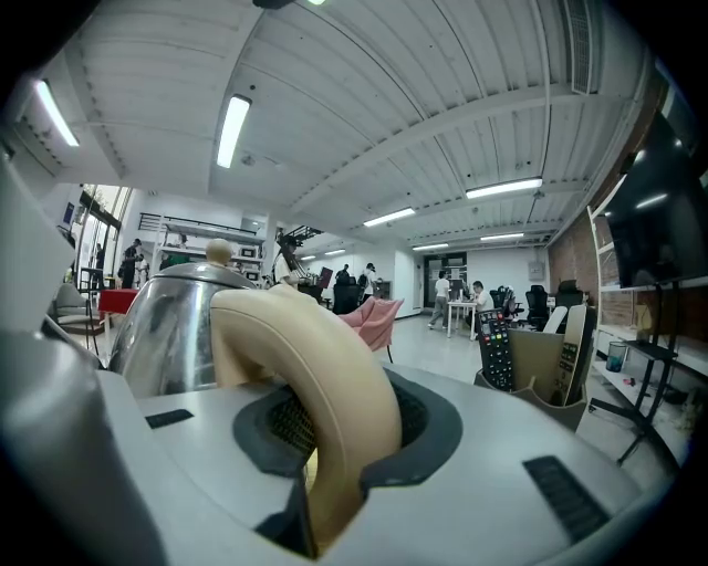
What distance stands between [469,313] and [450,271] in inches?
85.74

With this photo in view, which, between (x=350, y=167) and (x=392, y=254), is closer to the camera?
(x=350, y=167)

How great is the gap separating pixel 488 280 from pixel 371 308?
450.1cm

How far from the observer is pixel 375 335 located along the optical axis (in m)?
1.732

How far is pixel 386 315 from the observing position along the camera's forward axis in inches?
72.85

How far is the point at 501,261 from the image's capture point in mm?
4127

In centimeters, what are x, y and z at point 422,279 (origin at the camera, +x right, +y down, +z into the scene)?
(240.9, 0.5, 540.2)

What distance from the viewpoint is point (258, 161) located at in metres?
2.183

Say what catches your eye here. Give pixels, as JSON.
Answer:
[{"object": "handle", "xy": [322, 376]}]

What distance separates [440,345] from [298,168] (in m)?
3.967

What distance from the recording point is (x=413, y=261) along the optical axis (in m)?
5.344

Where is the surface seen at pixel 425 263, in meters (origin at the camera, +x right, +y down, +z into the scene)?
(2.553, -0.528, 5.435)

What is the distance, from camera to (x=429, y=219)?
4057mm

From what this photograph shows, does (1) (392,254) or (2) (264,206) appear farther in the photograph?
(1) (392,254)

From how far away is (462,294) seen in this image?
3.982m

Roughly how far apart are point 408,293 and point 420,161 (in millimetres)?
3813

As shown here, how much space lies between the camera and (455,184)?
252.9cm

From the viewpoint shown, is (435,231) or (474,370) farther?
(435,231)
